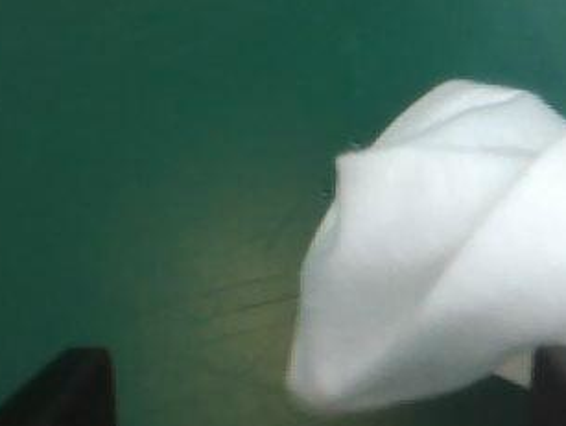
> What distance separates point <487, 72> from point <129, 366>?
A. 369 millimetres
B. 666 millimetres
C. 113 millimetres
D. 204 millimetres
C.
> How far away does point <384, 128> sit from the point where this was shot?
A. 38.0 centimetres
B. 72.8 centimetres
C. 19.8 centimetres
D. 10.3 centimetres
C.
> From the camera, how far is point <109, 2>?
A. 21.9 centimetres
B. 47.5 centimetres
A.
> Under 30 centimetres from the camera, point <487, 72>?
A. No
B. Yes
B.
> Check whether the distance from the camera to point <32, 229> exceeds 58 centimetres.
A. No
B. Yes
A.
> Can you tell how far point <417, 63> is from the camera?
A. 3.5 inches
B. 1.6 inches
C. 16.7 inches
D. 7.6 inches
D.
